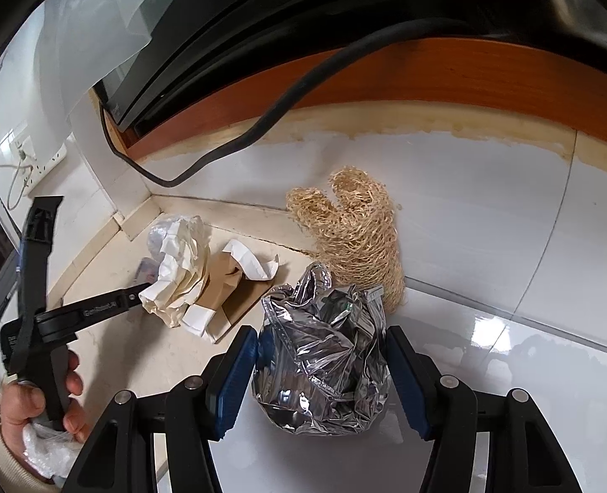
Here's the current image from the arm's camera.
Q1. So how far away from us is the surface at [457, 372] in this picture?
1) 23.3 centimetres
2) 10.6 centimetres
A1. 2

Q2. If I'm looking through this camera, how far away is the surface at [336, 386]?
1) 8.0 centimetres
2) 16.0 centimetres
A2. 1

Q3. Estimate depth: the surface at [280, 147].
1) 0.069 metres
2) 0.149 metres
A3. 2

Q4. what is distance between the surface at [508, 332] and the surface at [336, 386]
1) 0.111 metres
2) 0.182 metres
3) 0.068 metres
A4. 1

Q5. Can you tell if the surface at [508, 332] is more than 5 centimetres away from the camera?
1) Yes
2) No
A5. 1

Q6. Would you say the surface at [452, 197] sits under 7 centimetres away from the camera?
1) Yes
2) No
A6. 2

